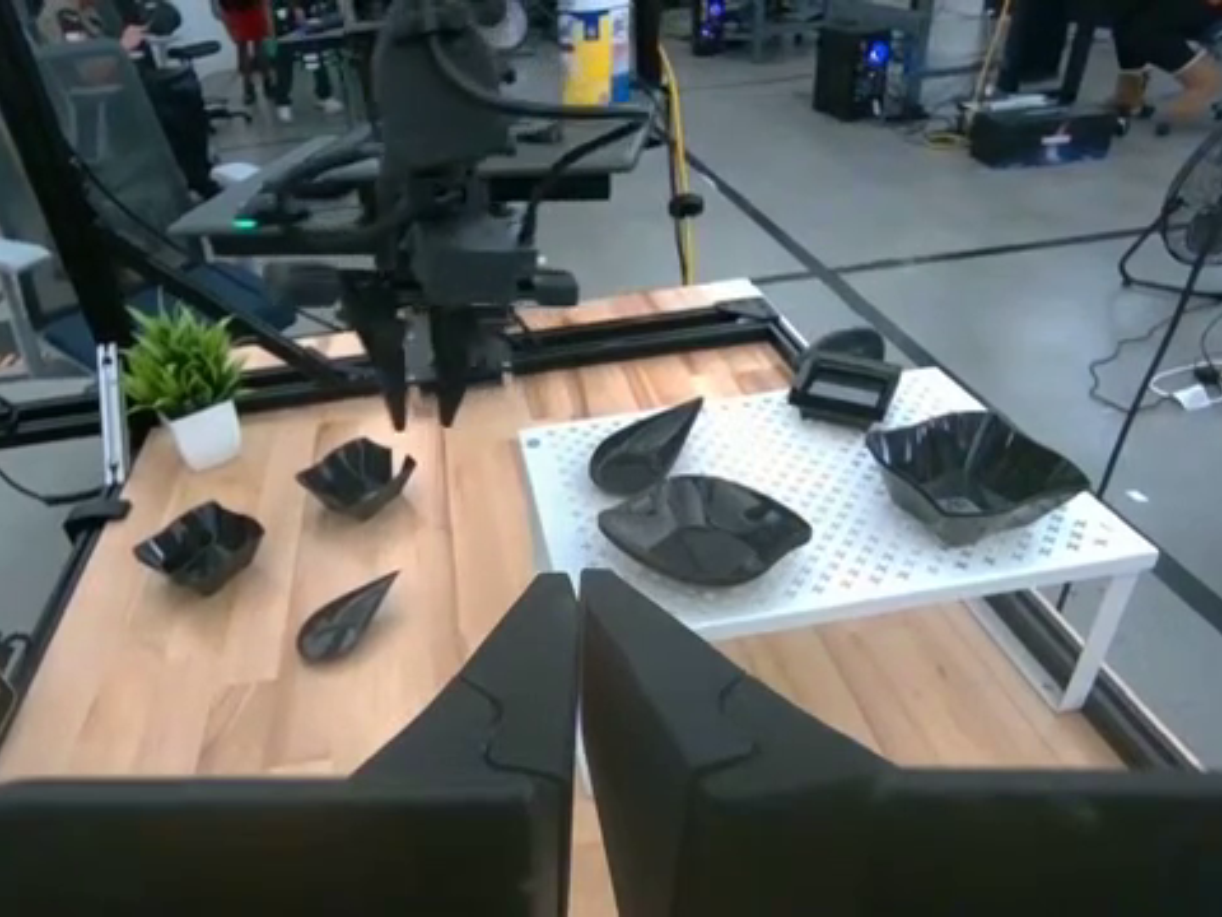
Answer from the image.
The small green plant is roughly 10.4 cm across.
From where the picture was taken, the small green plant is about 78.7 cm away.
The distance between the lens and the white perforated board is 44.6 cm.
